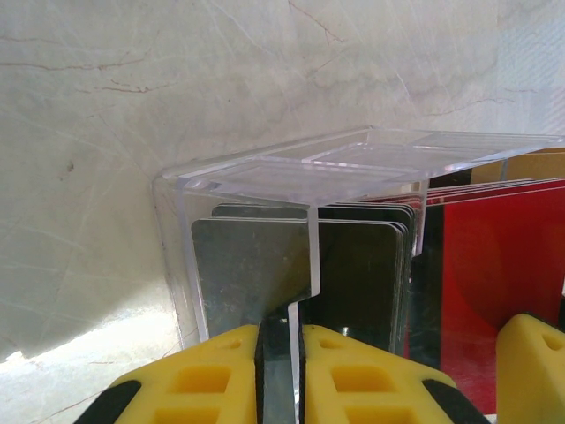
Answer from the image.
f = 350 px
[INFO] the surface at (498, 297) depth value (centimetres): 10.3
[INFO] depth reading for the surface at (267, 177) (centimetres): 10.8
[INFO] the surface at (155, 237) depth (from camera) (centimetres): 10.0
